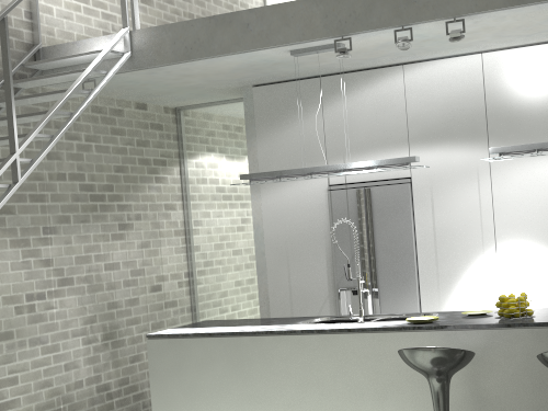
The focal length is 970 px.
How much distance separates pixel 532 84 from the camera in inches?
307

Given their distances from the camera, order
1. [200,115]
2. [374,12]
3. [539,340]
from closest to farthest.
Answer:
1. [539,340]
2. [374,12]
3. [200,115]

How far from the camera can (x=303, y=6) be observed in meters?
7.01

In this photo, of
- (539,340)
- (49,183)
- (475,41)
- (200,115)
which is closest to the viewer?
(539,340)

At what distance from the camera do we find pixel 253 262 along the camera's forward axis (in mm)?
9598

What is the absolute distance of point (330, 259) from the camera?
8.55 m

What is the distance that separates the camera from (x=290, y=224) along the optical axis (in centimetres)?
871

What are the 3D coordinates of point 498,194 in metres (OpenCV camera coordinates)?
(1.83, -0.09, 7.92)

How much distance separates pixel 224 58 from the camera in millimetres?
7451

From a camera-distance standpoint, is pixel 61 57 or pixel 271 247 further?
pixel 271 247

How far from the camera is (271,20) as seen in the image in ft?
23.4

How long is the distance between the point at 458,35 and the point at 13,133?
2.99m

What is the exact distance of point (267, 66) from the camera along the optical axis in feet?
26.0

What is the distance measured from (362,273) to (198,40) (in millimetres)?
2472

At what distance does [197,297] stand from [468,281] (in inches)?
120

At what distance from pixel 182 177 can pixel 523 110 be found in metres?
3.64

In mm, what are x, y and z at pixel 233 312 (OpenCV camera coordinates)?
(-400, 1077, 9698)

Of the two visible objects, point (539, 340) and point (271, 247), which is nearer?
point (539, 340)

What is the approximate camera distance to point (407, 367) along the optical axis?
6279 mm

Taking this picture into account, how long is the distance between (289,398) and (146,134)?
3690mm

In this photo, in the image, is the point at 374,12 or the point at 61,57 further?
the point at 61,57

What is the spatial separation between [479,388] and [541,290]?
6.40 ft

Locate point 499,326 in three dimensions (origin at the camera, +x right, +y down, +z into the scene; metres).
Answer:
(1.41, 0.75, 6.02)
